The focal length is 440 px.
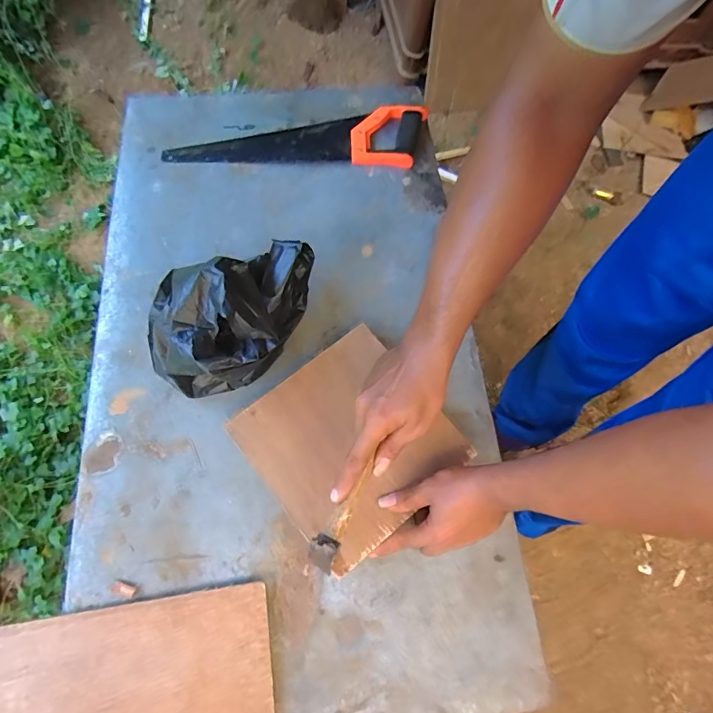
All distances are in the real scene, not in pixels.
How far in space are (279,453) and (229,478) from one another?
0.08 meters

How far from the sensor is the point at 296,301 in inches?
22.87

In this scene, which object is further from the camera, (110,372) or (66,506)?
(66,506)

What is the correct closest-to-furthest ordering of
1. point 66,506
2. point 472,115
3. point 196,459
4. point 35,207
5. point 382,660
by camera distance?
point 382,660
point 196,459
point 66,506
point 35,207
point 472,115

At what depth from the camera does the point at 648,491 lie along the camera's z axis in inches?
11.75

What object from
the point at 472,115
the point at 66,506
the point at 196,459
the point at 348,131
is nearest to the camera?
the point at 196,459

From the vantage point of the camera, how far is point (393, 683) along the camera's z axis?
1.557 ft

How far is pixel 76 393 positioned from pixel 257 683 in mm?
916

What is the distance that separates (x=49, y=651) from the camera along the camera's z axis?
455 millimetres

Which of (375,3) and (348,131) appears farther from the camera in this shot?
(375,3)

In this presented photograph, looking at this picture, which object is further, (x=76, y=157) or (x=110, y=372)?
(x=76, y=157)

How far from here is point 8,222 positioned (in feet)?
4.28

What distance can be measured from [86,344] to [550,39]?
1197 millimetres

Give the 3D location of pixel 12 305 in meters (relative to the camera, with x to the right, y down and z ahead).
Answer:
(-0.950, -0.141, 1.203)

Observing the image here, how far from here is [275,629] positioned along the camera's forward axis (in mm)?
486

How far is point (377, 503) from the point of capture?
506mm

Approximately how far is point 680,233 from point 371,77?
1.38 m

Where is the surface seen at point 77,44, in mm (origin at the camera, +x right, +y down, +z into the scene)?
(-996, -1114, 1554)

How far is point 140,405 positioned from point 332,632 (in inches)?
14.10

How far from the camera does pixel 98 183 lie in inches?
53.72

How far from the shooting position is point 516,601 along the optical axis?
1.670ft

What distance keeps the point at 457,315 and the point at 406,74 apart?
55.85 inches

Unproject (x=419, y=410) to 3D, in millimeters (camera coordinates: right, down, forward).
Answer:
(61, 52, 420)
